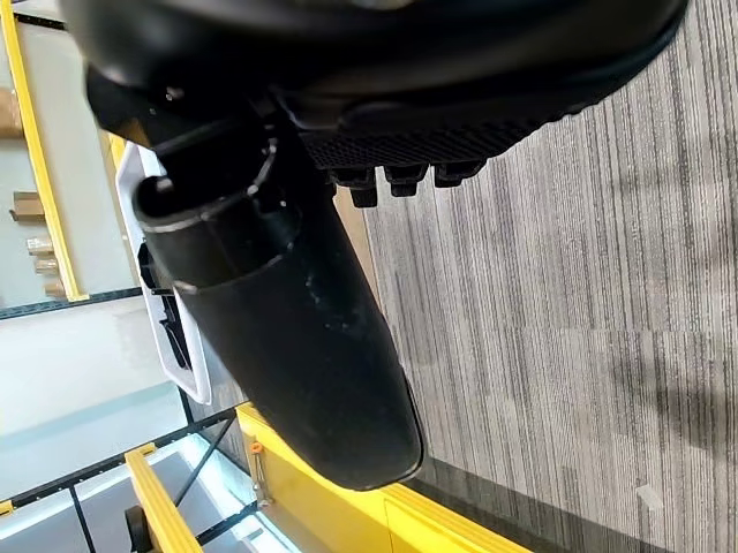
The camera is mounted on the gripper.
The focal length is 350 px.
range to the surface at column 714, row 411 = 51.2 cm
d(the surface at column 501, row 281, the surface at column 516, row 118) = 72.2 cm
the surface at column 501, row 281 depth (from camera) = 72.9 cm
